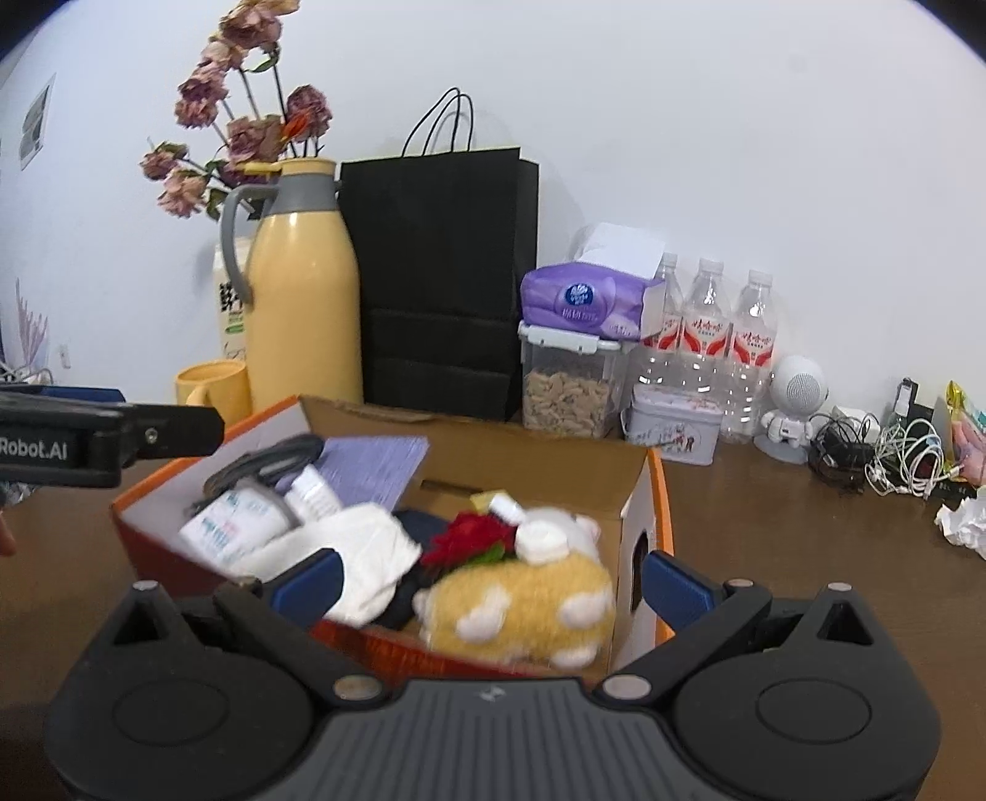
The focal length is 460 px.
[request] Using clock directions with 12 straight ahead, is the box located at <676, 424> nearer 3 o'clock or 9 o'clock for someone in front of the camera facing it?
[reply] 9 o'clock
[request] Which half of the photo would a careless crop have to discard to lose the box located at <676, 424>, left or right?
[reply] right
